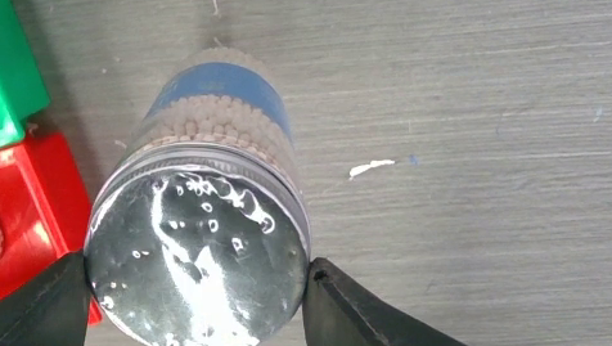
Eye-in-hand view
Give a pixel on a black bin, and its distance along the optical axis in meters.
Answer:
can't see any black bin
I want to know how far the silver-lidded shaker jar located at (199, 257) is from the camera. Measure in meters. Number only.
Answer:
0.132
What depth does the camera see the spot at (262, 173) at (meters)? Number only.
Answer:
0.134
